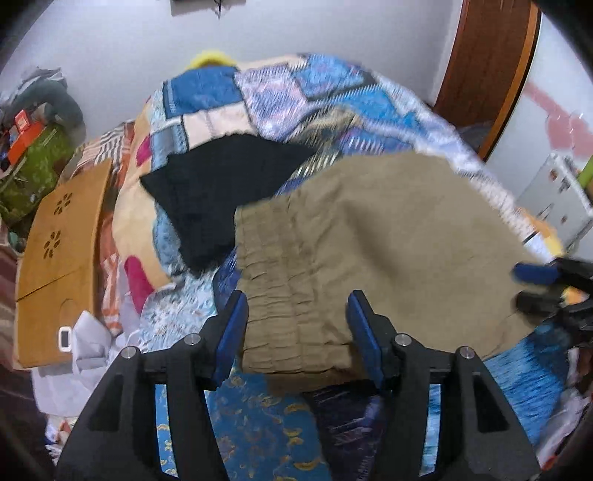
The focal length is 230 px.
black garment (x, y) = (222, 192)
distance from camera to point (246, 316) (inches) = 4.3
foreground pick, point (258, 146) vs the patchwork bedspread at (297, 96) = point (258, 146)
